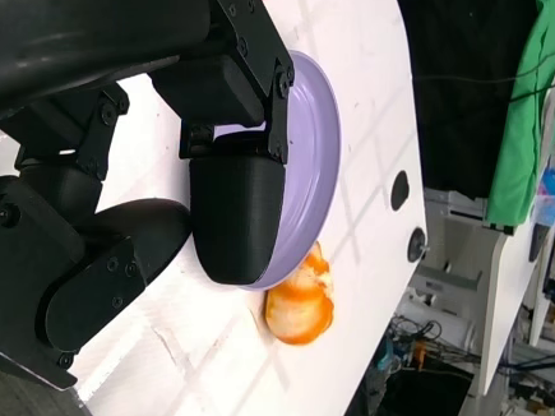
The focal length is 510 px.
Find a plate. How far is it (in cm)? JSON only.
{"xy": [314, 135], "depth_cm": 47.2}
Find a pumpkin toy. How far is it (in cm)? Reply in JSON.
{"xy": [300, 301], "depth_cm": 45.5}
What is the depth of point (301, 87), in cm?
44.0
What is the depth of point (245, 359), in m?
0.470
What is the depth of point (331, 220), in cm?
55.2
